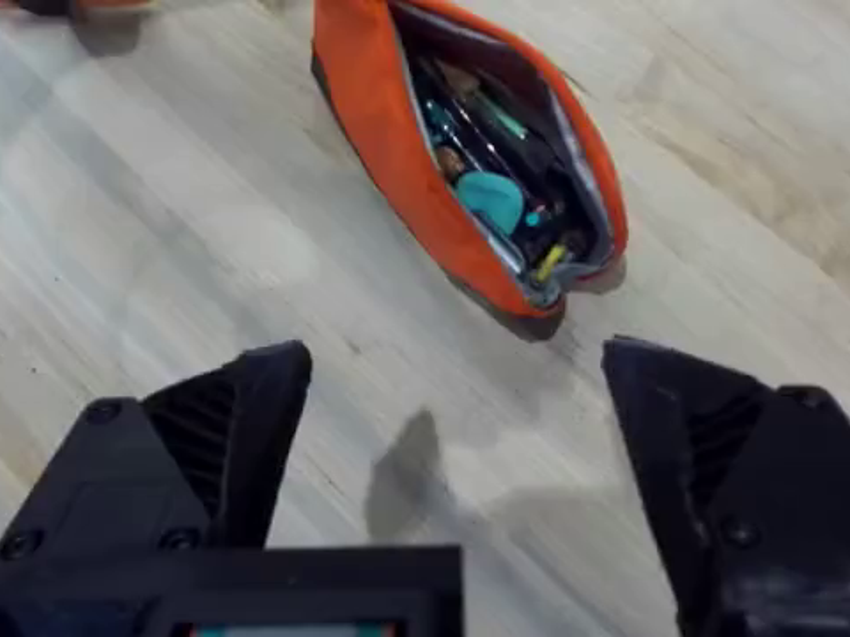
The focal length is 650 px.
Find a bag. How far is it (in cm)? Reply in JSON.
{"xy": [434, 80], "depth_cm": 36.4}
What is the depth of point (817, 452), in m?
0.116
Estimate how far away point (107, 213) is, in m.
0.409
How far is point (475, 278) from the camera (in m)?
0.310
